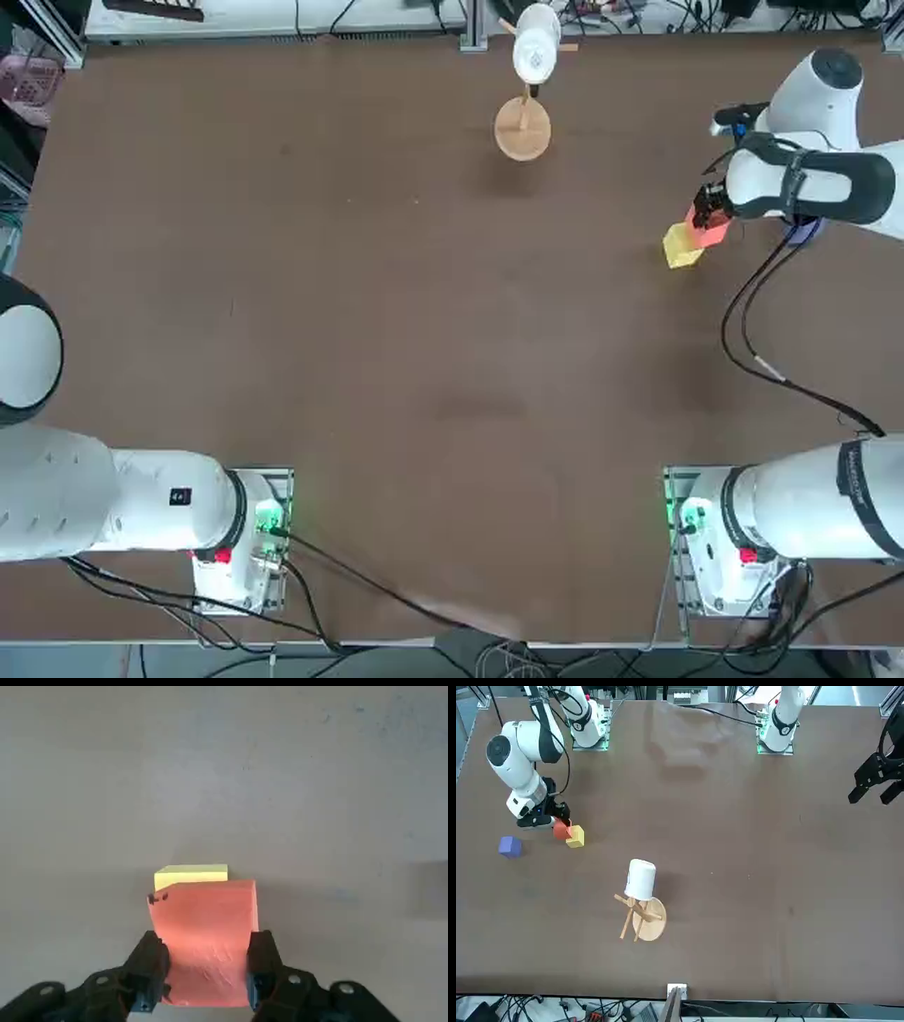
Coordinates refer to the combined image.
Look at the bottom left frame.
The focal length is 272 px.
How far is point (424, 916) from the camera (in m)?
0.29
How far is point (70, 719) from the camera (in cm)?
26.7
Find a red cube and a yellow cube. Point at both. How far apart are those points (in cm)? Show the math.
Red cube: pixel (203, 927), depth ~ 12.1 cm
Yellow cube: pixel (191, 871), depth ~ 23.1 cm
Difference across the image ~ 2.7 cm
Depth difference = 23.1 - 12.1 = 11.0 cm
Straight-line distance = sqrt(difference across the image**2 + depth difference**2) = sqrt(2.7**2 + 11.0**2) = 11.3 cm
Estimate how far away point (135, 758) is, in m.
0.27
